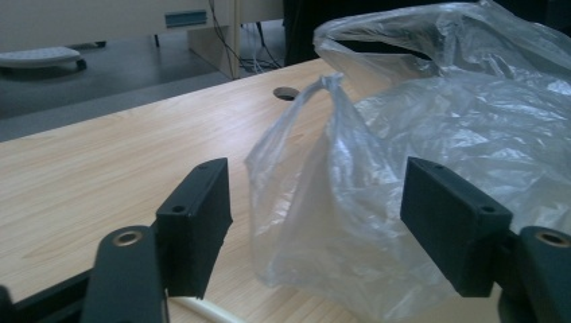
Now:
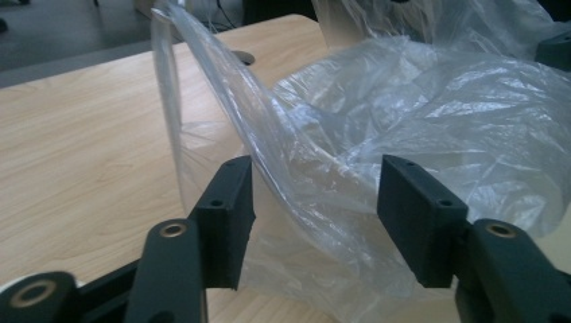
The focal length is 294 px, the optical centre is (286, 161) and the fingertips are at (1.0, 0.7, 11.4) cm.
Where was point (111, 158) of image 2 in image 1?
[180, 176]
